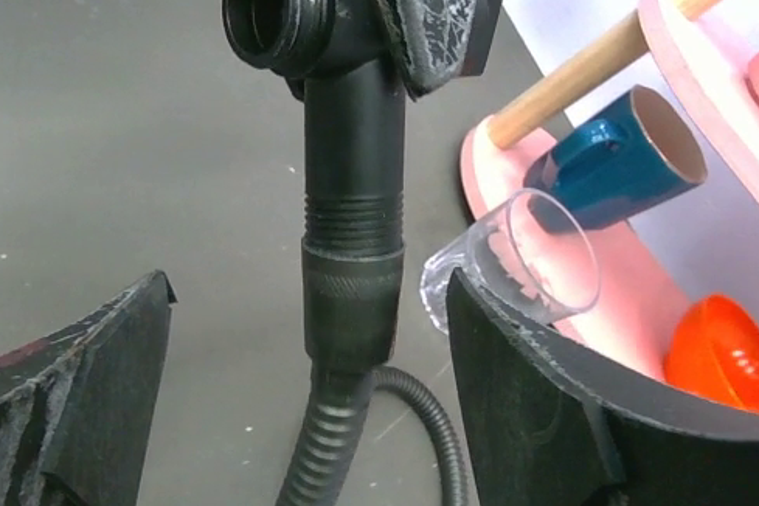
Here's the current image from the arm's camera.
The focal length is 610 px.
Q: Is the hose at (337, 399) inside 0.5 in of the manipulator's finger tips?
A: No.
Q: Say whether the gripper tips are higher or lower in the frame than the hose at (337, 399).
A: Higher.
